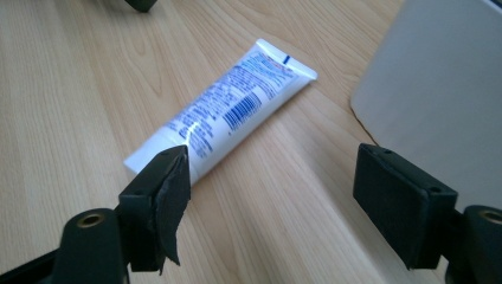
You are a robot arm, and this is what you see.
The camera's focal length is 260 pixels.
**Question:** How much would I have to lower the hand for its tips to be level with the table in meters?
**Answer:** 0.068

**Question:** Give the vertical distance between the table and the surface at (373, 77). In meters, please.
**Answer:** 0.042

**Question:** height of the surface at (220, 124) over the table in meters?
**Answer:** 0.032

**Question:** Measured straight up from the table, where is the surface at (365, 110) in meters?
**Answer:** 0.015

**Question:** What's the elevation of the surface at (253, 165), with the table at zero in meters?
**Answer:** 0.000

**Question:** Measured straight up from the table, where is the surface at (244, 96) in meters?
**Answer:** 0.028

